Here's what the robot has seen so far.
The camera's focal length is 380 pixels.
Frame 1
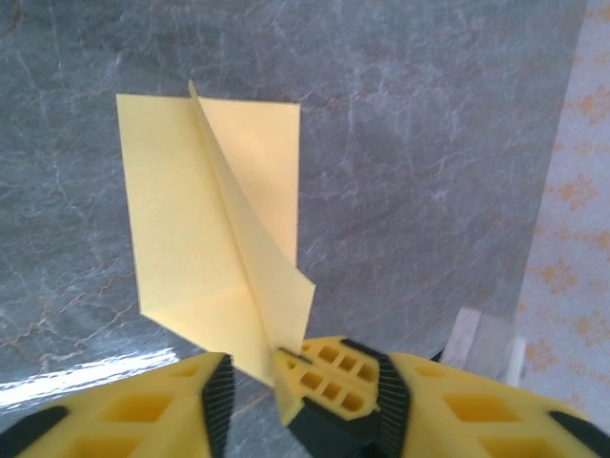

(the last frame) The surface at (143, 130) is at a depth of 15.5 centimetres.
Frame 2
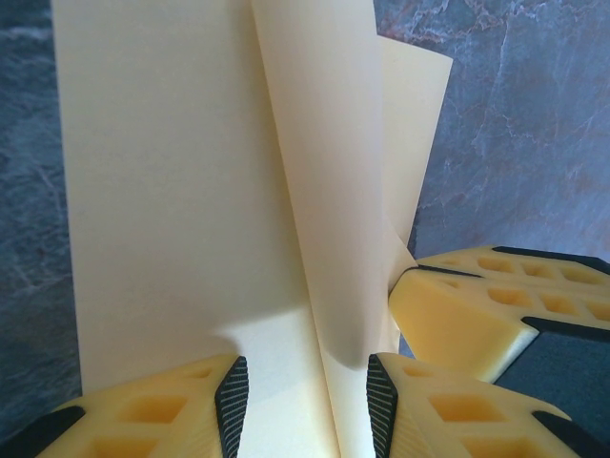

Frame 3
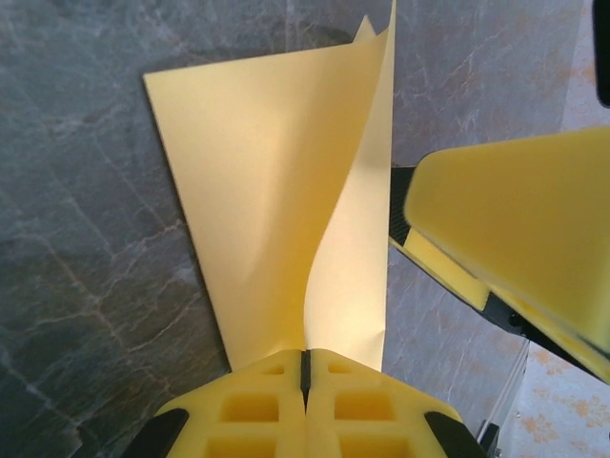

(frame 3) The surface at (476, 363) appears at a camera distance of 32.4 centimetres.
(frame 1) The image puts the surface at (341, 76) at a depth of 22.9 centimetres.
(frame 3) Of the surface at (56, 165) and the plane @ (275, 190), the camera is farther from the plane @ (275, 190).
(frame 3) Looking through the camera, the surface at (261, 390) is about 7.0 centimetres away.
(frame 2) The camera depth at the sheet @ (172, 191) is 6.7 centimetres.
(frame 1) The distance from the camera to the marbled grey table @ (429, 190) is 33.1 centimetres.
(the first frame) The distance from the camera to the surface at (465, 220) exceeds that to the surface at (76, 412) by 33.7 centimetres.
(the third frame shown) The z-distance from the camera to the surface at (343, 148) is 11.1 centimetres.
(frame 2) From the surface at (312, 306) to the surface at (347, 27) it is 6.8 centimetres.
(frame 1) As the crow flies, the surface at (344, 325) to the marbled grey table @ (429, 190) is 14.3 centimetres.
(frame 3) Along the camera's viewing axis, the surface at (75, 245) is 6.3 centimetres out.
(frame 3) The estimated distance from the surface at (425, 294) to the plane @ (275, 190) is 13.3 centimetres.
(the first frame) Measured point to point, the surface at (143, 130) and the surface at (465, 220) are 34.5 centimetres apart.
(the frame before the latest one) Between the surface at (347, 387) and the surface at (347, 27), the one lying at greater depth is the surface at (347, 387).
